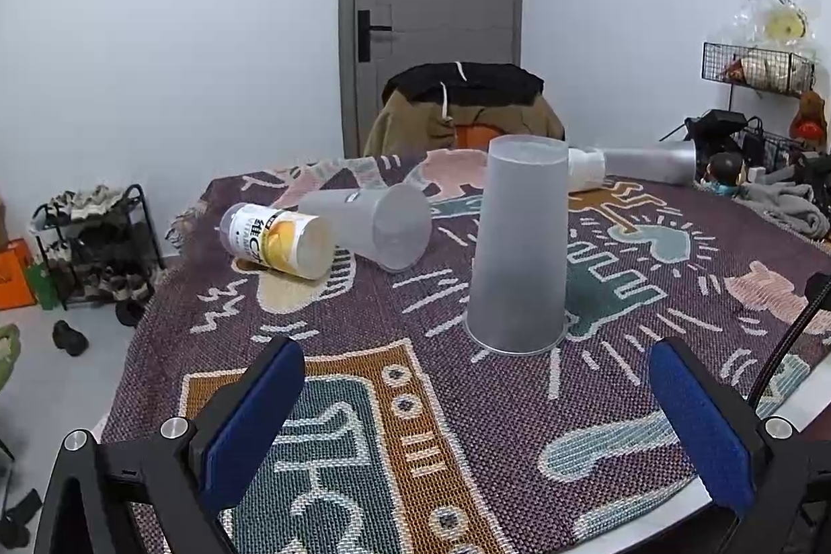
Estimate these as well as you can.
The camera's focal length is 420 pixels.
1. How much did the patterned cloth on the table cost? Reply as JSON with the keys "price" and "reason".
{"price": null, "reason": "The photo can't show what the cloth cost."}
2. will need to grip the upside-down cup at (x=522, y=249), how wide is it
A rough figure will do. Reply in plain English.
63 mm or so.
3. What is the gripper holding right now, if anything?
Nothing, it's empty.
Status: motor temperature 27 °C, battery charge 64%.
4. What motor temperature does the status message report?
The motor temperature is reported as 27 °C.
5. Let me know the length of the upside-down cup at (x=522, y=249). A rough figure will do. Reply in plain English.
159 mm end to end.
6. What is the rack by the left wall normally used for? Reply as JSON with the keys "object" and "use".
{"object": "rack by the left wall", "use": "storing shoes"}
